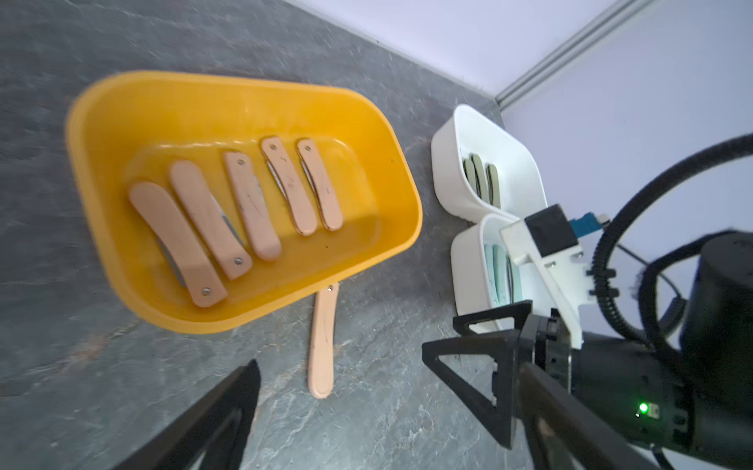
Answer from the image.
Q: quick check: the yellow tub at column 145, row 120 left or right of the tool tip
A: left
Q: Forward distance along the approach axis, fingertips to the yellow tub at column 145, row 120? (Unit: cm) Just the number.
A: 14.1
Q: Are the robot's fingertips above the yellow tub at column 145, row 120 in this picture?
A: no
